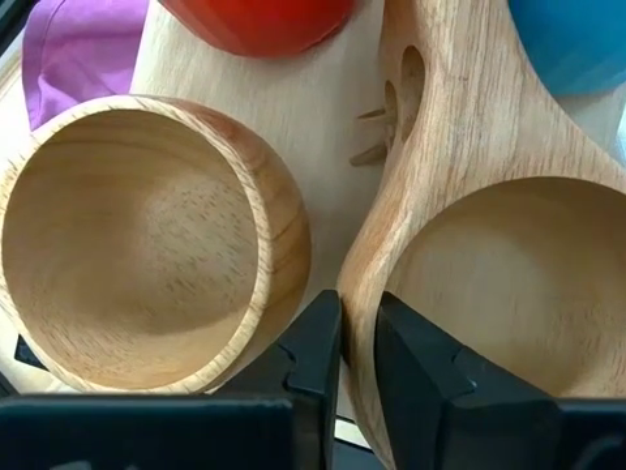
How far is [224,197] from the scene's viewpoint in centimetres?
16.5

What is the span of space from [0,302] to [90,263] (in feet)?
0.104

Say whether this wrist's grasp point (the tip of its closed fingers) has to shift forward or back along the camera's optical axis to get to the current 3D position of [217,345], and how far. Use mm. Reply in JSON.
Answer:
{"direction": "forward", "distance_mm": 37}

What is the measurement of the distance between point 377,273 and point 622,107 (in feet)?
0.424

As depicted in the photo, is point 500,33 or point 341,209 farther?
point 341,209

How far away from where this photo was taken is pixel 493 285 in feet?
0.451

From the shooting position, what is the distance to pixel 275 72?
0.168 m

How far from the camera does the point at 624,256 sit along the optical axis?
4.44 inches

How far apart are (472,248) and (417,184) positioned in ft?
0.178

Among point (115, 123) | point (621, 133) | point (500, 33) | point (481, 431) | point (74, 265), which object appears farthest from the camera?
point (621, 133)

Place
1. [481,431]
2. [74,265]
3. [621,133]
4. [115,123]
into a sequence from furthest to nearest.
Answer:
[621,133], [74,265], [115,123], [481,431]

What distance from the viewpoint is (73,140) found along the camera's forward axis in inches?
5.08

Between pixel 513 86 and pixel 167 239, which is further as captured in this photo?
pixel 167 239

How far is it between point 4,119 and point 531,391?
0.420m

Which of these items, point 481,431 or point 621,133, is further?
point 621,133

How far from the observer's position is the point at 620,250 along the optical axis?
0.370 feet

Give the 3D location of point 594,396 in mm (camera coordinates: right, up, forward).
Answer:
(81, -47, 119)

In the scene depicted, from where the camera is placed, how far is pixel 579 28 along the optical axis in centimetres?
10.4

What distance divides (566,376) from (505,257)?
40 millimetres

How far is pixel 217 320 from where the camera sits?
165 mm

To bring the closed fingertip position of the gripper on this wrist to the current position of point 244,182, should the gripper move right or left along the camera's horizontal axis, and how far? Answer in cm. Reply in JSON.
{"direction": "left", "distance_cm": 3.1}

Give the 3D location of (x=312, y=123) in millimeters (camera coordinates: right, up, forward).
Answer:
(0, 43, 165)

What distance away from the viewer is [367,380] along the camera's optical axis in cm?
9.3

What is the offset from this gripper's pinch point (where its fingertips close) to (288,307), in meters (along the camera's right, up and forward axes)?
(-0.020, -0.002, 0.022)

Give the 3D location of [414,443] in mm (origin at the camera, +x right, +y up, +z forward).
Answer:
(17, -36, 71)

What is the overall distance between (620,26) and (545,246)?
62 millimetres

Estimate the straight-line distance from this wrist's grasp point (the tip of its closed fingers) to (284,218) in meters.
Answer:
0.034
